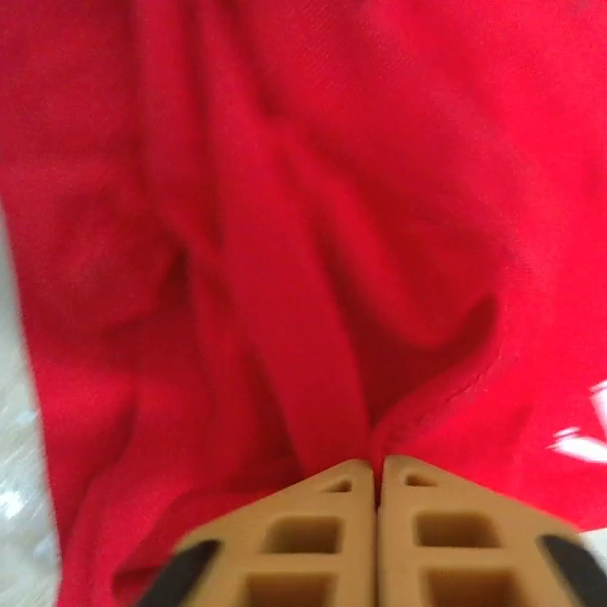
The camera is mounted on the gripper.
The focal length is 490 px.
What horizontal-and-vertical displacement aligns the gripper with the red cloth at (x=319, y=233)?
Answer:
0.5 in to the left / 1.4 in up
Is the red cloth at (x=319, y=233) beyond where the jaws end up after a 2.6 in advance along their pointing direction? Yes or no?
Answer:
no
